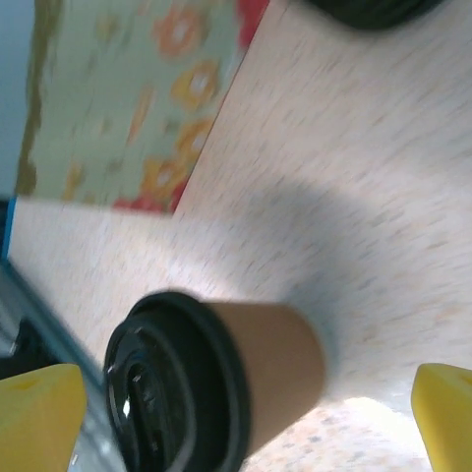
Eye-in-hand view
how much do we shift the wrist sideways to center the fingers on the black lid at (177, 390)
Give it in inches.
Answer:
Left 1.0 in.
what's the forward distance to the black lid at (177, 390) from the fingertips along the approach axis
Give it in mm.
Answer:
About 37 mm.
